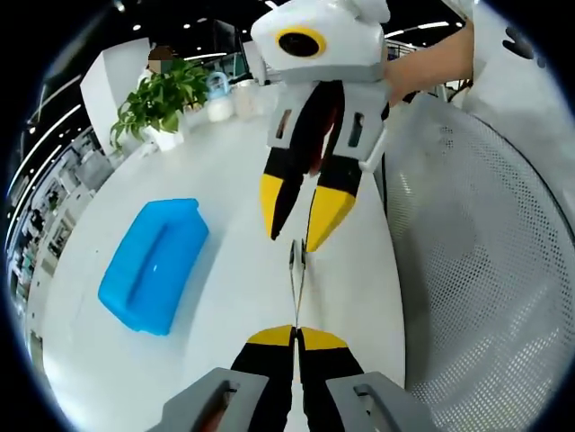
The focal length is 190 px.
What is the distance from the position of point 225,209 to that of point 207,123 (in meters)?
0.599

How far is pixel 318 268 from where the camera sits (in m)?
0.198

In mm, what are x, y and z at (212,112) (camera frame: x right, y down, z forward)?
(-327, -460, 559)

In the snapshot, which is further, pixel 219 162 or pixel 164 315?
pixel 219 162

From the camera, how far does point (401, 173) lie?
0.239m

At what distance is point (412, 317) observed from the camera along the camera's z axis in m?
0.166

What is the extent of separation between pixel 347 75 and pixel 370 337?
21.0 centimetres

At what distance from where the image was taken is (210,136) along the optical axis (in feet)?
1.641

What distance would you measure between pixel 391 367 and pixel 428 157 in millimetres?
246

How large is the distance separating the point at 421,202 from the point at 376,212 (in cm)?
6.3

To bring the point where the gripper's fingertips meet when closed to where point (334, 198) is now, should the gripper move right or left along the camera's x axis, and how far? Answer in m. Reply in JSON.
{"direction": "right", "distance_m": 0.019}

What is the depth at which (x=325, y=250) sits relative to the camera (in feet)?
0.690

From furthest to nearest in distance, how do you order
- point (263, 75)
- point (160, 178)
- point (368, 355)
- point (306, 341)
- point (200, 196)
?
point (263, 75), point (160, 178), point (200, 196), point (368, 355), point (306, 341)

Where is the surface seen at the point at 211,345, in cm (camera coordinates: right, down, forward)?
(-8.9, 11.4, 15.4)

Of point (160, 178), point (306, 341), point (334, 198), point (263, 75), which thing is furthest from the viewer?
point (263, 75)

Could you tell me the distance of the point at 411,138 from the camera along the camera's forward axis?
8.48 inches

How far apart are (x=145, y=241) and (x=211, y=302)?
0.523 feet

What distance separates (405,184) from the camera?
0.230 m

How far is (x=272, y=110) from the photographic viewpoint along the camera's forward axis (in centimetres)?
58.5

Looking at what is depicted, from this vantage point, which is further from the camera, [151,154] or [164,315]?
[151,154]

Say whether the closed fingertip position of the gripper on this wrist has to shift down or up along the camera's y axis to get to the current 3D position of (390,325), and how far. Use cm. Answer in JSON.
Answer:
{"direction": "down", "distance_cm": 2.9}

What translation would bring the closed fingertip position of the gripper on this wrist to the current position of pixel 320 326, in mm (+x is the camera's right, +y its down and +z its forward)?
(17, 28, 45)

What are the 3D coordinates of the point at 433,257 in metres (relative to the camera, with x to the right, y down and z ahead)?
(0.151, 0.027, 0.173)

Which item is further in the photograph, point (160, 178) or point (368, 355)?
point (160, 178)

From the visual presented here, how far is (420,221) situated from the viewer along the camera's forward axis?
199 millimetres

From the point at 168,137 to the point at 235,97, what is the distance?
0.916ft

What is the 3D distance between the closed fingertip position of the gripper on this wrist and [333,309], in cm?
6.3
